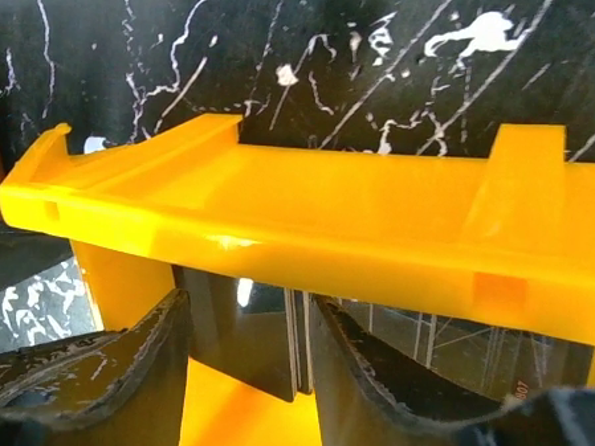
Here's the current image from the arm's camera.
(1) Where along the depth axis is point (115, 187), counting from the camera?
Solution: Approx. 4.5in.
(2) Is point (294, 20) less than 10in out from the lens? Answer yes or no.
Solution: Yes.
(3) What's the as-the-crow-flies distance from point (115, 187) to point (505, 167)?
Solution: Approx. 3.3in.
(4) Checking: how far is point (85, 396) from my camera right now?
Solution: Approx. 2.9in.
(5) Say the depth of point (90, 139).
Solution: Approx. 7.9in.
